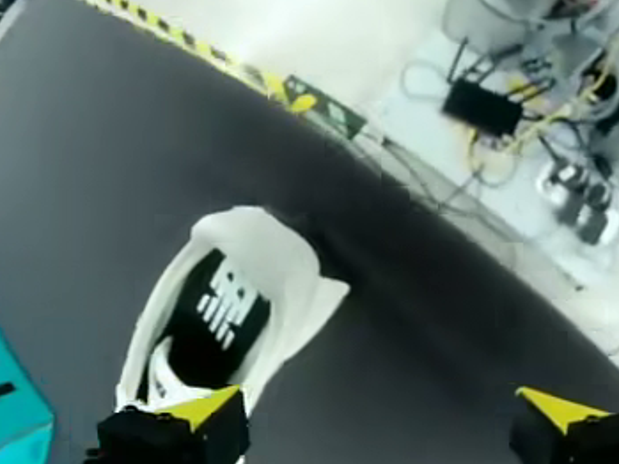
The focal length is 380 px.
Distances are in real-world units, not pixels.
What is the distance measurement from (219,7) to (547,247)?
1.34 m

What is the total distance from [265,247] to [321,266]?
85mm

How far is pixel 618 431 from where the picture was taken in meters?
0.05

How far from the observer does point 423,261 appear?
250 mm

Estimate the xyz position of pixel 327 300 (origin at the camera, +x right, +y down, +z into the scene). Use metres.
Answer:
(0.011, 0.046, 0.248)

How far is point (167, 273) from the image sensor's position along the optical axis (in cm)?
20.5

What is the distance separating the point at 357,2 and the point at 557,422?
1290 mm

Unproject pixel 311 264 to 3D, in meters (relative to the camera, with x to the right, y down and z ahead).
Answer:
(0.001, 0.017, 0.199)

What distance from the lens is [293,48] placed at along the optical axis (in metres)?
1.09

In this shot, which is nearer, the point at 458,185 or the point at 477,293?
the point at 477,293

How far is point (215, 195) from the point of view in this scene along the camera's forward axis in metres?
0.28

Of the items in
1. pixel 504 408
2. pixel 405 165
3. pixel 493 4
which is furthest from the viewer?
pixel 405 165

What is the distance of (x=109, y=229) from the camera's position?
12.03 inches

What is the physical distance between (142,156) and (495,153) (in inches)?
32.55

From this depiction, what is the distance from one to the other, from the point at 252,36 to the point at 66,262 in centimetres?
106.0

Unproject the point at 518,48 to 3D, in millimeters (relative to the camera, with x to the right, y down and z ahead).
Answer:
(489, -469, 740)

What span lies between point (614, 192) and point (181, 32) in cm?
150.7

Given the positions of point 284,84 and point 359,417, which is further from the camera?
point 284,84

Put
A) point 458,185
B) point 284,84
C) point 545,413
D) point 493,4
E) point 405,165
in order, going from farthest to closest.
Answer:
1. point 284,84
2. point 405,165
3. point 458,185
4. point 493,4
5. point 545,413

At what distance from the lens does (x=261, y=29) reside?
3.697 ft

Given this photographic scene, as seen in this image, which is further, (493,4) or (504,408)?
(493,4)

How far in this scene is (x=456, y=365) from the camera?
0.786 feet

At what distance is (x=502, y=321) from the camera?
0.772 ft
